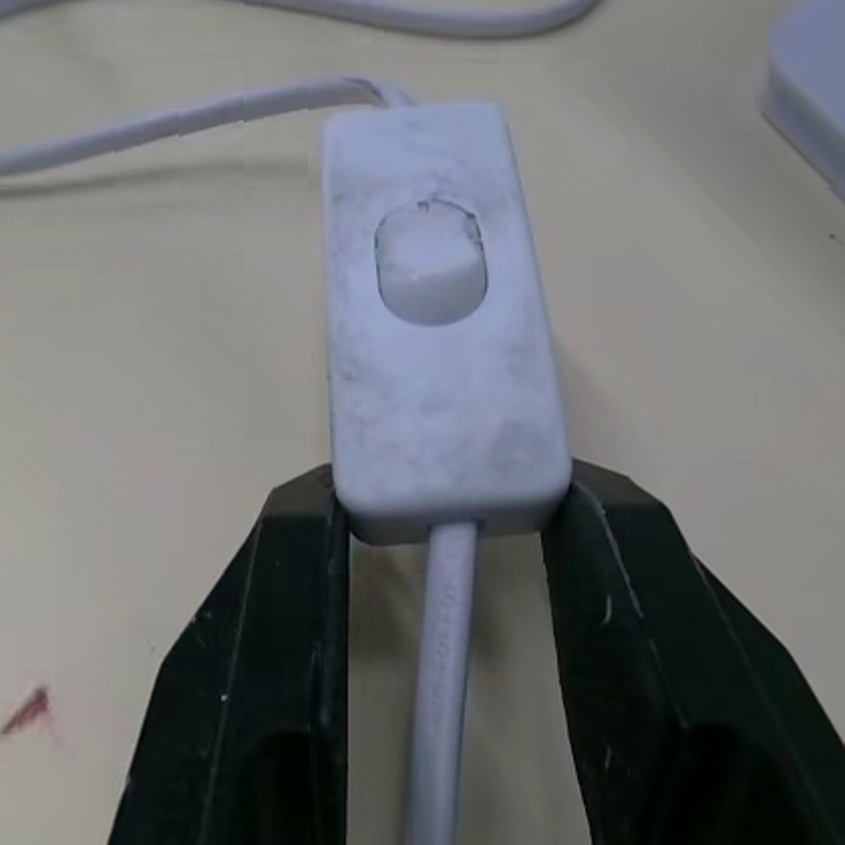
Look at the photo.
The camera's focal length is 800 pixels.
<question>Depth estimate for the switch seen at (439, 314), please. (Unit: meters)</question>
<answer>0.088</answer>
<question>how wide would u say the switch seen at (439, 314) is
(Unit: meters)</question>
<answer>0.024</answer>
